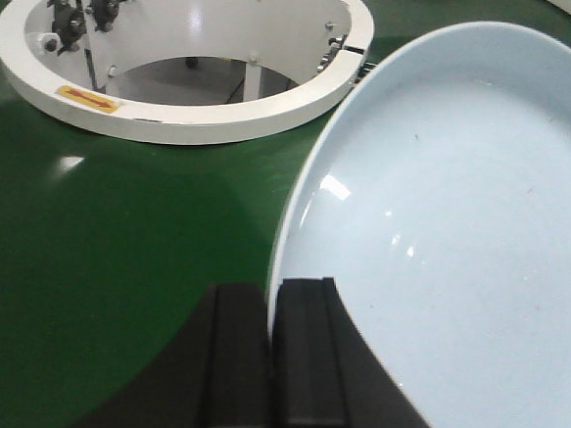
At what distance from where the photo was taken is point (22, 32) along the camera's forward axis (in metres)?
0.681

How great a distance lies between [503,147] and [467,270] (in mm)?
49

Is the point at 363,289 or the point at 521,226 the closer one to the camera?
the point at 363,289

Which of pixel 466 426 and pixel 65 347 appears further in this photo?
pixel 65 347

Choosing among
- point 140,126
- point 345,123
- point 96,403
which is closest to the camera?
point 345,123

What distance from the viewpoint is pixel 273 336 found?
0.101 meters

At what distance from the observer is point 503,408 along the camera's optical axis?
170 mm

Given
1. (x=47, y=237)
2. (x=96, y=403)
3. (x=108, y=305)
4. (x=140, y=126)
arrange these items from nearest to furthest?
(x=96, y=403)
(x=108, y=305)
(x=47, y=237)
(x=140, y=126)

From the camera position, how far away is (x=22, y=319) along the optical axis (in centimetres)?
41.6

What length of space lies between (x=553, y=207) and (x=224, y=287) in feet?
0.473

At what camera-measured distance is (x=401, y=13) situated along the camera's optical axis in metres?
0.975

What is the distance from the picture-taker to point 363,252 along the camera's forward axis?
15.8 centimetres

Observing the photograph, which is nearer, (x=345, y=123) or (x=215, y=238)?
(x=345, y=123)

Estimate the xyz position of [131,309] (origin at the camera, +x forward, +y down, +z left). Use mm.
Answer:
(437, 86, 138)

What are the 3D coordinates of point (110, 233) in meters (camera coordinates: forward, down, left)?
(0.492, 0.020, 0.180)

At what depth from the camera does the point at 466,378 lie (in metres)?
0.167

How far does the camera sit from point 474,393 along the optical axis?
6.57 inches

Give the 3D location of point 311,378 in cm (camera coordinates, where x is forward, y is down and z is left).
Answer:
(8.6, 2.8, -0.5)

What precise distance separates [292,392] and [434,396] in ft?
0.308

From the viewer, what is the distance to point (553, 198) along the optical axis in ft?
0.636

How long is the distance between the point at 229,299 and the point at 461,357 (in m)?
0.097

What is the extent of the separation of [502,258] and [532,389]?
46mm

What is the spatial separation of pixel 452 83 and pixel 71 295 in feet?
1.269
